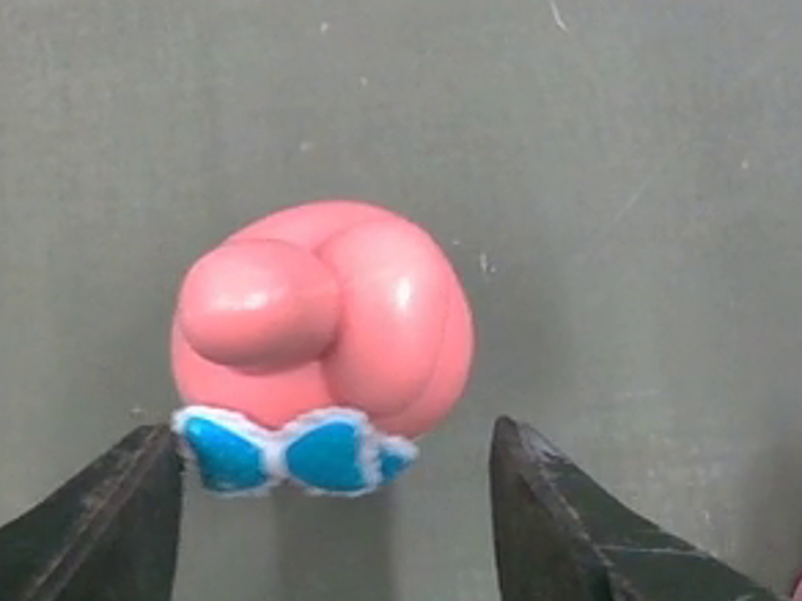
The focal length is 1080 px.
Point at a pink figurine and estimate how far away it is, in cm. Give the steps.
Location: (325, 330)
Endpoints: (171, 348), (471, 348)
Size in the image = 471 − 171 = 300 px
Actual size ≈ 4.0 cm
Distance from the camera = focal length × actual size / size in the image = 1080 × 4.0 / 300 = 14.4 cm
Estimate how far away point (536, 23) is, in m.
0.211
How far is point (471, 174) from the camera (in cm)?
20.3
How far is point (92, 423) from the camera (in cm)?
18.9
